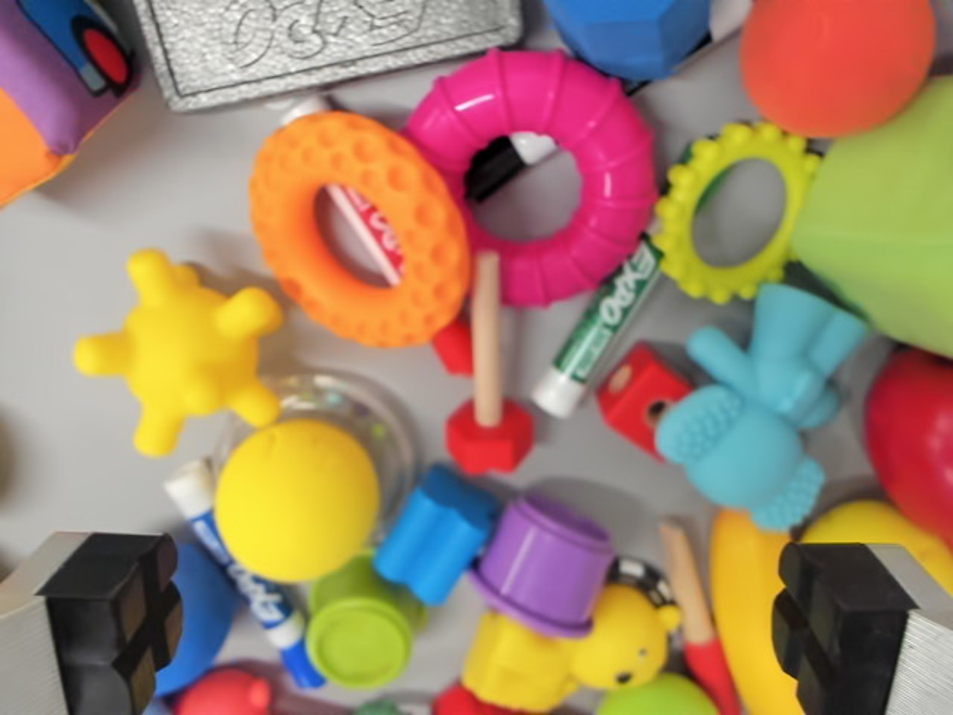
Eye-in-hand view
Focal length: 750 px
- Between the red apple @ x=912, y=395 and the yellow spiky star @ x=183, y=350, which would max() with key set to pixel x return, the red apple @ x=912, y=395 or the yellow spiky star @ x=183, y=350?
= the red apple
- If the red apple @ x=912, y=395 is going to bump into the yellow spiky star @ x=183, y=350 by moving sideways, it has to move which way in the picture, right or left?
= left
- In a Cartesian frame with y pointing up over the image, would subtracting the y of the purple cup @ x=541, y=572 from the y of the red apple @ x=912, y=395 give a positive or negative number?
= positive
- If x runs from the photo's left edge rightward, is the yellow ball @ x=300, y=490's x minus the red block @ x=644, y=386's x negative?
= yes
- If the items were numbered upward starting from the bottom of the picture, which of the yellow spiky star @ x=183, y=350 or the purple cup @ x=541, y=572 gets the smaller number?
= the purple cup
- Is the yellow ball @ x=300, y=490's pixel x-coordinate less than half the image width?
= yes
